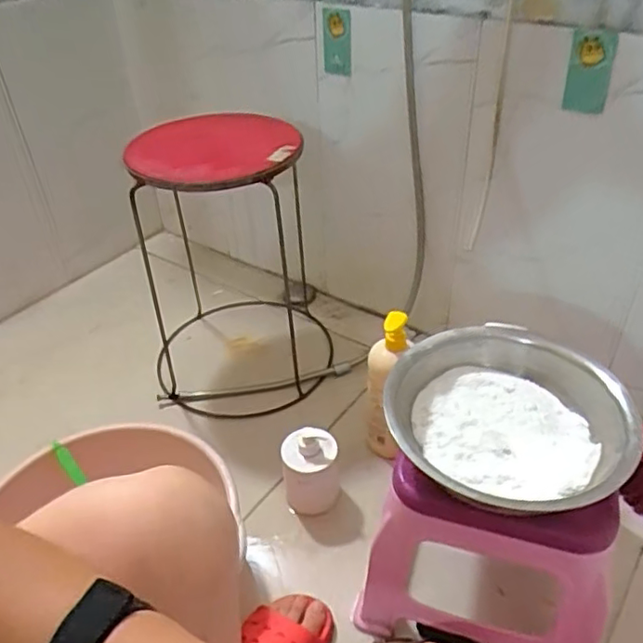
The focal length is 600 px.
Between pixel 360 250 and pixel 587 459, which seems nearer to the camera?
pixel 587 459

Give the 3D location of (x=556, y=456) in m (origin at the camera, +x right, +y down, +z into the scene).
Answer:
(0.261, 0.150, 0.669)

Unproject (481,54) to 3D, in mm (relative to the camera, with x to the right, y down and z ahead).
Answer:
(238, -397, 895)

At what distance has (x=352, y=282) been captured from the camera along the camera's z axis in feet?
4.495

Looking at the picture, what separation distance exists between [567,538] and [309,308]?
801mm

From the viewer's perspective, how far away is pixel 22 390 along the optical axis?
3.857 feet

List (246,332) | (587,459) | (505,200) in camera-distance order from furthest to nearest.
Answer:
(246,332), (505,200), (587,459)

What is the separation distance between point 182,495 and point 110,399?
0.854 m

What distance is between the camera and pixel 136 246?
4.587 feet

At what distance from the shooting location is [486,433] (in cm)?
68.7

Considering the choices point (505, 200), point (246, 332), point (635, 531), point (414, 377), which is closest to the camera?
point (414, 377)

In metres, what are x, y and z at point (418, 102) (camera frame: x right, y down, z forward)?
(0.166, -0.374, 1.029)

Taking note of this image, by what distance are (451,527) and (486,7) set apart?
74.3cm

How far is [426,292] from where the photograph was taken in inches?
44.06

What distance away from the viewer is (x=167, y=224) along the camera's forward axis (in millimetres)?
1463

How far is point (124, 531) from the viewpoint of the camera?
1.162 feet

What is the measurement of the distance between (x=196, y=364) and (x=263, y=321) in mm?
176

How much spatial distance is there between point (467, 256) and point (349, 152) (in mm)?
310

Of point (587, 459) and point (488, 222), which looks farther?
point (488, 222)

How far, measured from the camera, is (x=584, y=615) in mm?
626

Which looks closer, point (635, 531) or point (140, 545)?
point (140, 545)

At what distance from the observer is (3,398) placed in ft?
3.803

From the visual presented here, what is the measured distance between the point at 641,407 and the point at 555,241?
1.000 feet
